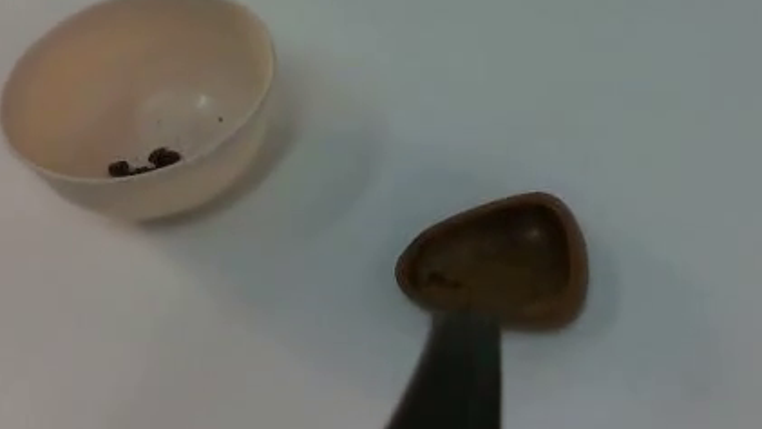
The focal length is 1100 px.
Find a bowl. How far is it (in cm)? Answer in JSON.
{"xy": [143, 96], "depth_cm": 65.9}
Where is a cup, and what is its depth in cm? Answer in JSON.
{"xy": [498, 259], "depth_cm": 55.6}
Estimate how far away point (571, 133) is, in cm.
62.9
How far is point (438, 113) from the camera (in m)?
0.648
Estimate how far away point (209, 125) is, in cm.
64.8
